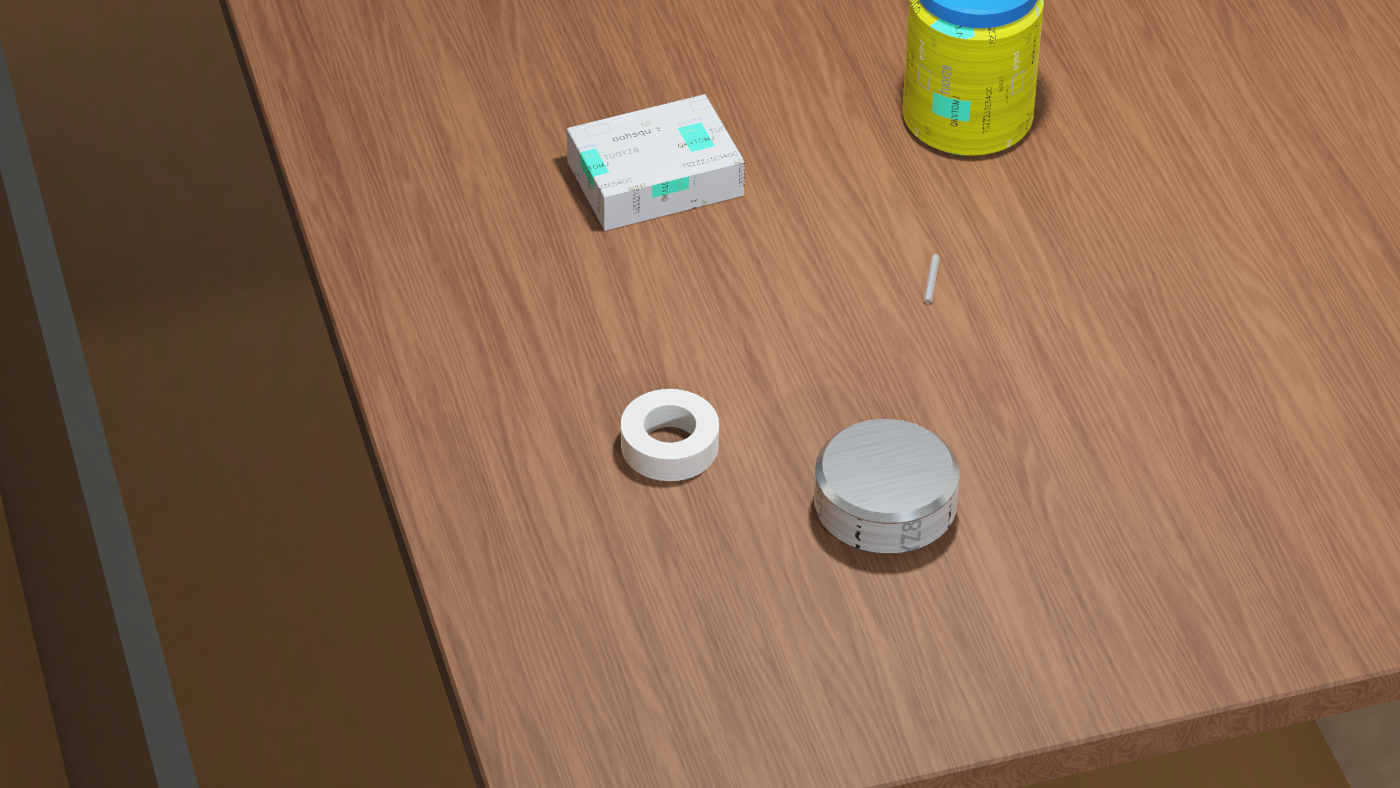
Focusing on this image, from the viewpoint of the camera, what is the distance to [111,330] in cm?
373.8

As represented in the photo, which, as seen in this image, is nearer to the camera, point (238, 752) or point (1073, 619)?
point (1073, 619)

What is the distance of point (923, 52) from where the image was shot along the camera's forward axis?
2538 millimetres

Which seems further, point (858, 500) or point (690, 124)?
point (690, 124)

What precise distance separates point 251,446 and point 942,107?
1.24 m

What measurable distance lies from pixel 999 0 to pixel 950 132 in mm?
104

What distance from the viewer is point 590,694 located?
2259 millimetres

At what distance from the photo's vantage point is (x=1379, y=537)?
2.35 meters

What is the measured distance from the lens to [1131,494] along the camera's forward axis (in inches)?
93.43

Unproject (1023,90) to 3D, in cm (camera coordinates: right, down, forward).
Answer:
(20.8, -19.5, 255.8)

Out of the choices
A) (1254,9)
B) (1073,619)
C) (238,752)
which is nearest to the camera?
(1073,619)

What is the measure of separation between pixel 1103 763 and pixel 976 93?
1.622 ft

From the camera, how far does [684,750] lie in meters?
2.23

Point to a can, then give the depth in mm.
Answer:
(886, 486), 2328 mm

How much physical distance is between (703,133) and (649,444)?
0.27 meters

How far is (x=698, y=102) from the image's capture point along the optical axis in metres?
2.58

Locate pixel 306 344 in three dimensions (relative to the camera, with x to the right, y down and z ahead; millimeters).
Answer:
(-369, -46, 3727)

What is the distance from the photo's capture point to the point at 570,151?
2562 millimetres
